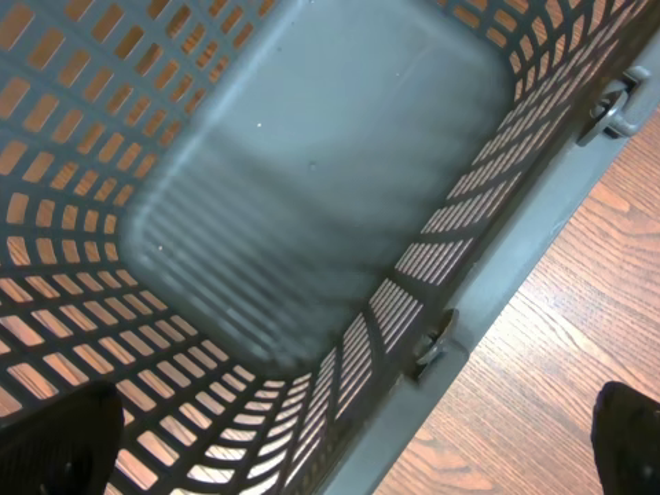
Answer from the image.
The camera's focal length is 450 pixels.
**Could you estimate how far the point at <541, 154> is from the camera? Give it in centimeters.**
15.7

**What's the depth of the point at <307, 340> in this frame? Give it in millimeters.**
409

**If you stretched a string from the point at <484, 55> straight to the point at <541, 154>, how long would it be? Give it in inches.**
11.3

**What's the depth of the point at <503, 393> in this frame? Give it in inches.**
16.0

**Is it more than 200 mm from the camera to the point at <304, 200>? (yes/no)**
Yes

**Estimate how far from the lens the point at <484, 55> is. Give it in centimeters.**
40.0

